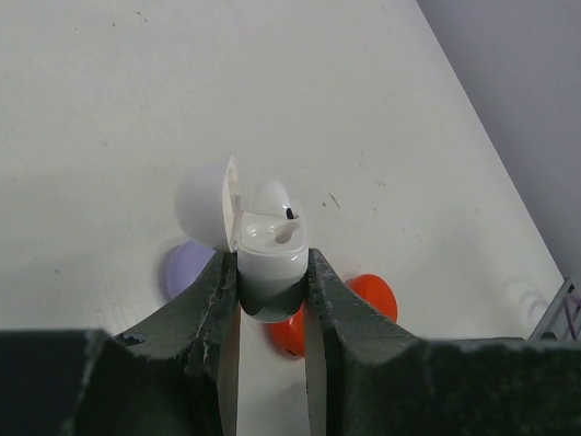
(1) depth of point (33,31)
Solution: Depth: 245 mm.
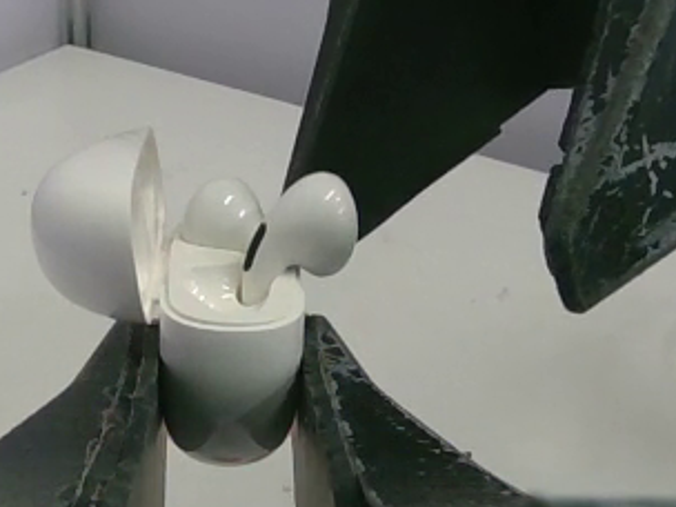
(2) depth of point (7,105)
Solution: Depth: 770 mm.
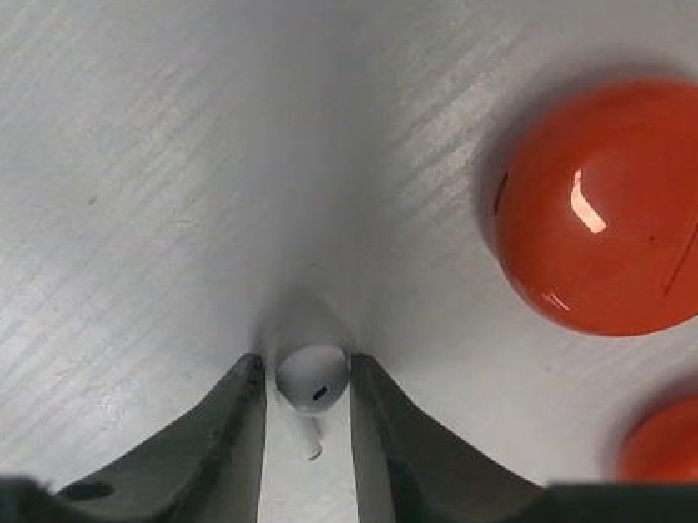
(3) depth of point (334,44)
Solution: Depth: 119 mm.
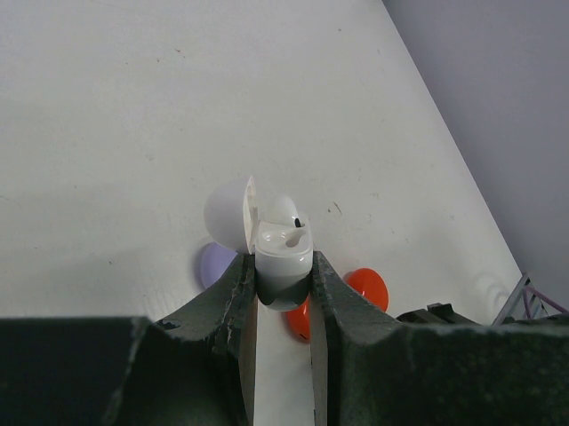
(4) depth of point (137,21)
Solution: Depth: 292 mm.
